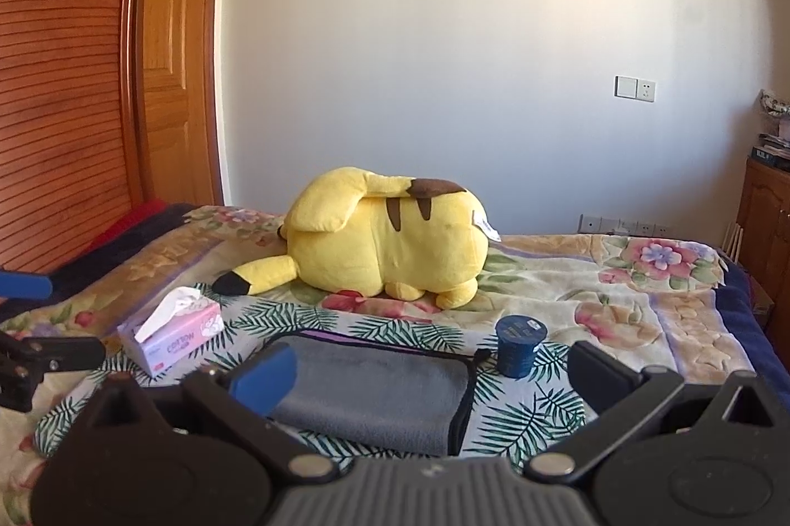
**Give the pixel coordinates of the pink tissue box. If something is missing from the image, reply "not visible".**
<173, 334>

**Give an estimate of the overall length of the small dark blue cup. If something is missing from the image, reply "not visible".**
8.6 cm

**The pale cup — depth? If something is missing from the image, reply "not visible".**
not visible

